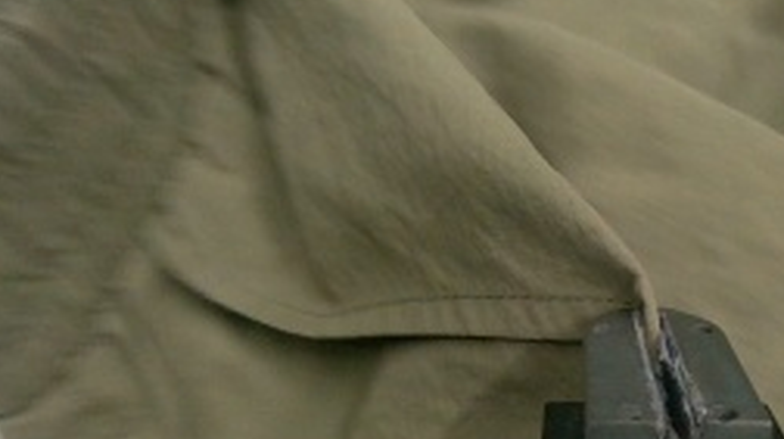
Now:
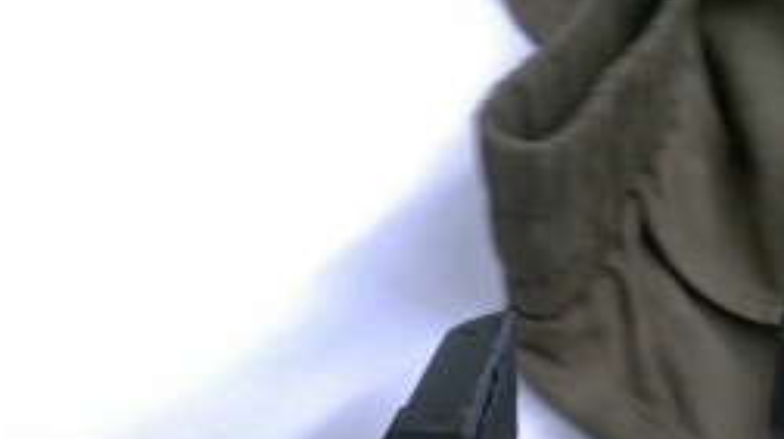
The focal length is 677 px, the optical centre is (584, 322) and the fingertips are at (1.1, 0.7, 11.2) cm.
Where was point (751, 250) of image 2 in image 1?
[306, 266]
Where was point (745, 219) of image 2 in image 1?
[301, 231]
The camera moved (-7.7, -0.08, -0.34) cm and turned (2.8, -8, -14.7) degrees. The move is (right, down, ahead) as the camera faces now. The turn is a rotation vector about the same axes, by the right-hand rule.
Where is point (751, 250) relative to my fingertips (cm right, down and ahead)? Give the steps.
Match in image 1: (306, 266)
Lens distortion: small
With the camera's turn undone = (306, 266) rotated by (-2.8, 8, 14.7) degrees = (429, 247)
Parallax in x = 429 - 751 = -322 px
Pixels from centre = 429 - 584 = -155 px
Depth = (focal length × move right - pixels from centre × move ahead) / parallax = (677 × (-7.7) - (-155) × (-0.34)) / (-322) = (-5212.9 - 52.7) / (-322) = -5265.6 / (-322) = 16.4 cm
Right of the camera = (x - centre x) × depth / focal length = (751 - 584) × 16.4 / 677 = 4.0 cm
Down from the camera = (y - centre y) × depth / focal length = (250 - 322) × 16.4 / 677 = -1.7 cm
From the fingertips = (right, down, depth) - fingertips = (4.0, -1.7, 16.4) - (1.1, 0.7, 11.2) = (2.9, -2.4, 5.2) cm
Between the fingers? no
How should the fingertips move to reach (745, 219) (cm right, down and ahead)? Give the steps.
Match in image 1: (301, 231)
Lens distortion: small
With the camera's turn undone = (301, 231) rotated by (-2.8, 8, 14.7) degrees = (433, 214)
Parallax in x = 433 - 745 = -312 px
Pixels from centre = 433 - 584 = -151 px
Depth = (focal length × move right - pixels from centre × move ahead) / parallax = (677 × (-7.7) - (-151) × (-0.34)) / (-312) = (-5212.9 - 51.34) / (-312) = -5264.24 / (-312) = 16.9 cm
Right of the camera = (x - centre x) × depth / focal length = (745 - 584) × 16.9 / 677 = 4.0 cm
Down from the camera = (y - centre y) × depth / focal length = (219 - 322) × 16.9 / 677 = -2.6 cm
From the fingertips = (right, down, depth) - fingertips = (4.0, -2.6, 16.9) - (1.1, 0.7, 11.2) = (2.9, -3.3, 5.7) cm
Between the fingers? no
